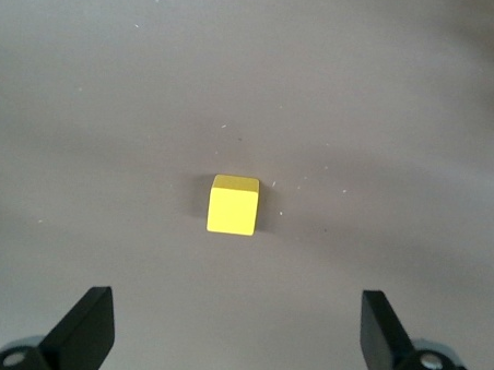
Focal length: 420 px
required lateral move for the block at 233,204: left
the block at 233,204 distance to camera: 44.3 centimetres
